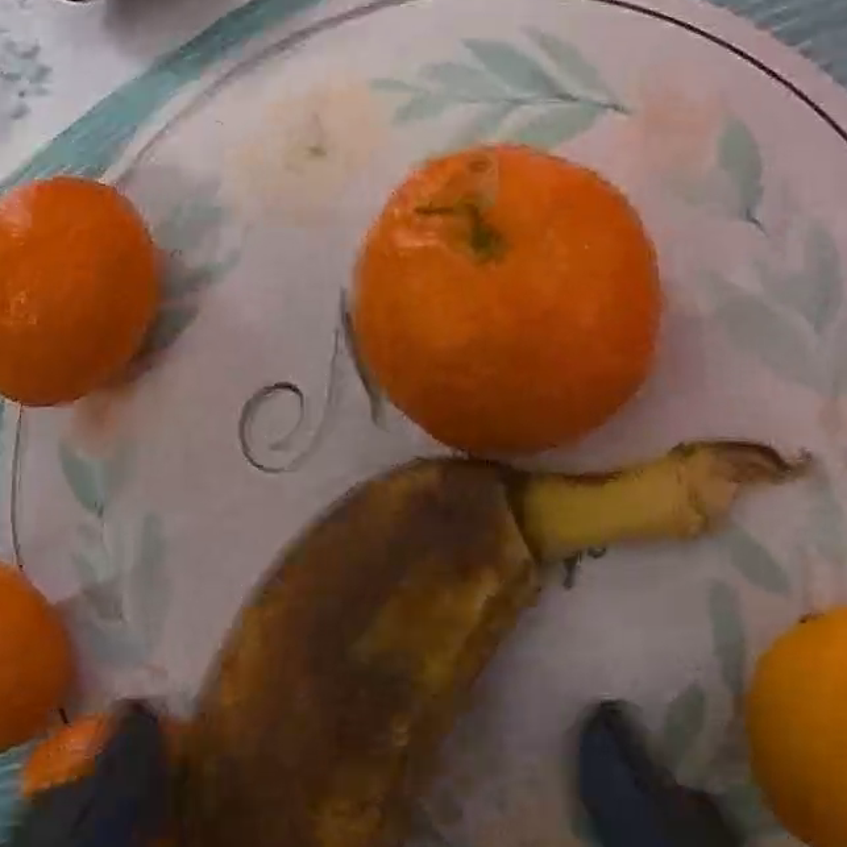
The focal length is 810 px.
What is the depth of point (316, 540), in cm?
11.2
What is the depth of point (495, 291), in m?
0.098
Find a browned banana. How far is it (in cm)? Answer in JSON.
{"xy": [357, 783], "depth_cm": 10.3}
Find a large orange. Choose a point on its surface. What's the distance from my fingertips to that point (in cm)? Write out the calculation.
Where the fingertips would meet: at (378, 724), depth ≈ 12.9 cm
Large orange: at (509, 295), depth ≈ 9.8 cm
Ahead = object depth - fingertip depth = 9.8 - 12.9 = -3.1 cm
Right of the fingertips ≈ 1.6 cm
Down from the fingertips ≈ -6.2 cm
Straight-line distance = √(ahead² + right² + down²) = √((-3.1)² + 1.6² + (-6.2)²) = 7.1 cm
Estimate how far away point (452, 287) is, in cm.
10.0
